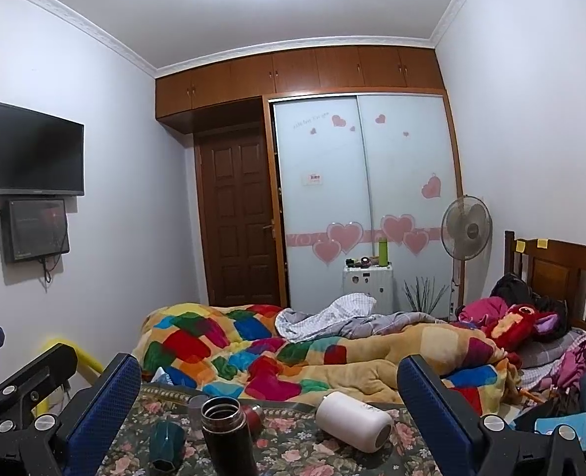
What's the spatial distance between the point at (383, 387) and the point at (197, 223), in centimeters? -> About 273 centimetres, straight-line.
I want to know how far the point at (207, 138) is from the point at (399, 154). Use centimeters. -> roughly 195 centimetres
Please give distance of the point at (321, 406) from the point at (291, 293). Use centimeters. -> approx 196 centimetres
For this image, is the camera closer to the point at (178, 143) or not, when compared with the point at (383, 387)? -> no
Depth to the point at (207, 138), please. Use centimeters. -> About 306 centimetres.
